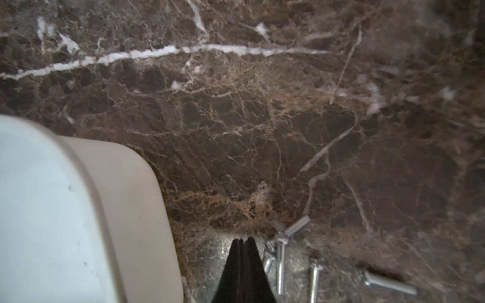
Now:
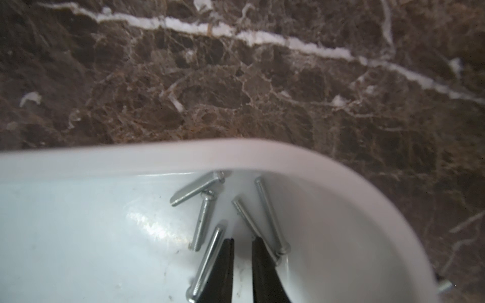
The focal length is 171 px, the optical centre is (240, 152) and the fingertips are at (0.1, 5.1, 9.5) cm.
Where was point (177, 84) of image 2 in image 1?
[67, 105]
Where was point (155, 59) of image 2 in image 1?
[52, 93]
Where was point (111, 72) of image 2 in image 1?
[29, 109]
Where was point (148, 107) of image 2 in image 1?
[53, 126]
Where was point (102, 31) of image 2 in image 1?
[20, 85]
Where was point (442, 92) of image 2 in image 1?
[256, 53]
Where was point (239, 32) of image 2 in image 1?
[98, 58]
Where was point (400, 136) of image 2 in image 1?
[232, 99]
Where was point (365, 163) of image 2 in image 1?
[209, 128]
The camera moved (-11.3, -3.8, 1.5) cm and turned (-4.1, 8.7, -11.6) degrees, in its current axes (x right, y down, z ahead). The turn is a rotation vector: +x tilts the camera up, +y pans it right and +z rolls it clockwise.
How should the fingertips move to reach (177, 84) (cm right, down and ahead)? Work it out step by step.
Match in image 1: (67, 105)
Lens distortion: small
Corrected for the turn = (67, 105) rotated by (4.1, -8.7, 11.6) degrees = (15, 36)
Parallax in x = 15 - 177 = -162 px
Pixels from centre = 15 - 240 = -225 px
Depth = (focal length × move right - pixels from centre × move ahead) / parallax = (171 × (-11.3) - (-225) × 1.5) / (-162) = (-1932.3 - (-337.5)) / (-162) = -1594.8 / (-162) = 9.8 cm
Right of the camera ≈ -3.6 cm
Down from the camera ≈ -3.6 cm
Offset = (right, down, depth) - fingertips = (-3.6, -3.6, 9.8) - (0.1, 5.1, 9.5) = (-3.7, -8.7, 0.3) cm
Would closing now pinch that exact spot? no
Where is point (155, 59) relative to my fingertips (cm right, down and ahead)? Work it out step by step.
Match in image 1: (52, 93)
Lens distortion: small
Corrected for the turn = (52, 93) rotated by (4.1, -8.7, 11.6) degrees = (-5, 15)
Parallax in x = -5 - 155 = -160 px
Pixels from centre = -5 - 240 = -245 px
Depth = (focal length × move right - pixels from centre × move ahead) / parallax = (171 × (-11.3) - (-245) × 1.5) / (-160) = (-1932.3 - (-367.5)) / (-160) = -1564.8 / (-160) = 9.8 cm
Right of the camera ≈ -4.9 cm
Down from the camera ≈ -5.0 cm
Offset = (right, down, depth) - fingertips = (-4.9, -5.0, 9.8) - (0.1, 5.1, 9.5) = (-5.0, -10.1, 0.3) cm
Would closing now pinch that exact spot? no
